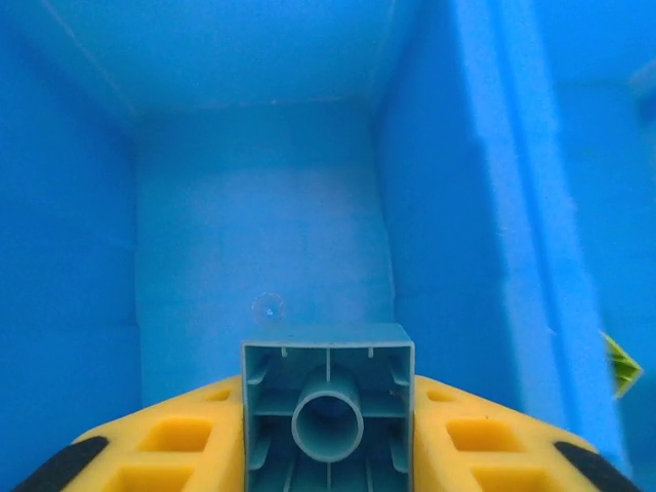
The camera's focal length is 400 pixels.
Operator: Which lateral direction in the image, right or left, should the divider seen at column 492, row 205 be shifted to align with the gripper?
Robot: left
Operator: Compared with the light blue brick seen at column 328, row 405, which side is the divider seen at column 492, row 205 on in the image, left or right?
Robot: right
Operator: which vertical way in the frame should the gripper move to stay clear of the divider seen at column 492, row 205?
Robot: down
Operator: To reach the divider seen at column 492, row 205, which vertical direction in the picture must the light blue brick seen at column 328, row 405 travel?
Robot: up
